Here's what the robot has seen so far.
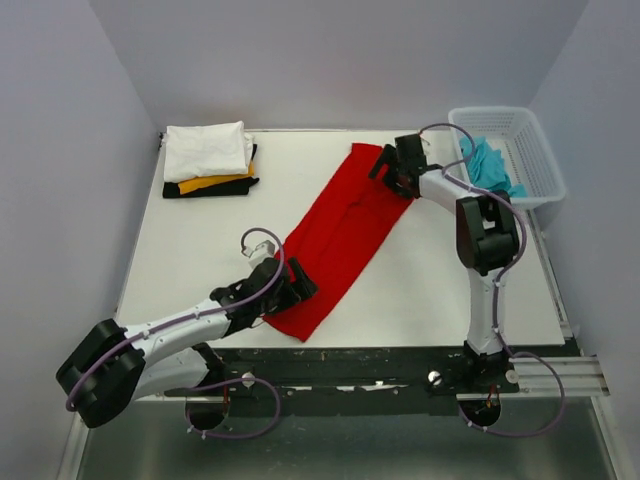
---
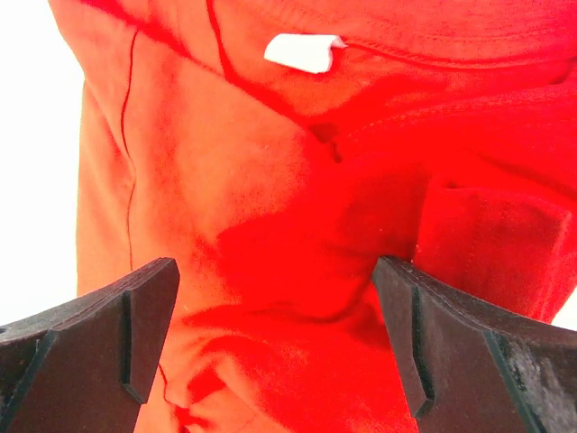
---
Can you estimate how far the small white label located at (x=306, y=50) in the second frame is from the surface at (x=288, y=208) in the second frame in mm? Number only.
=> 59
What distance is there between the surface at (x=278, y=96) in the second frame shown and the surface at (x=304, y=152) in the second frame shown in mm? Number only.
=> 27
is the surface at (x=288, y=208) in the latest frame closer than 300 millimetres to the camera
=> Yes.
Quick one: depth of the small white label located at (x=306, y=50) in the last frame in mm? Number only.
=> 131
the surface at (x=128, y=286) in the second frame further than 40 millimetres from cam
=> Yes.
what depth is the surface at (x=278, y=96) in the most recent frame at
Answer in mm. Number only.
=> 141
